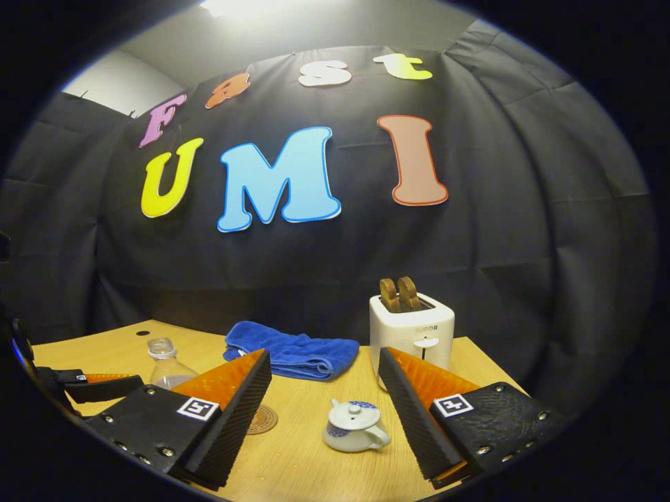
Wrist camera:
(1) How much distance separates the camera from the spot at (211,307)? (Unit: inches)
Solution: That's 22.3 inches.
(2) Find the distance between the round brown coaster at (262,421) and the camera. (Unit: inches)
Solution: About 8.3 inches.
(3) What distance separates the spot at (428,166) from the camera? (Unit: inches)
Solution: Around 21.1 inches.
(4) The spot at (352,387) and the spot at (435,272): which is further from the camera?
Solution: the spot at (435,272)
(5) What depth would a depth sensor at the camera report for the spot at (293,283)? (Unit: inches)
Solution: The depth is 21.5 inches.
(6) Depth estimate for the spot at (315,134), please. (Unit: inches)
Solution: Close to 21.7 inches.
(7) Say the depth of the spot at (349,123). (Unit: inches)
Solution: Its depth is about 21.8 inches.
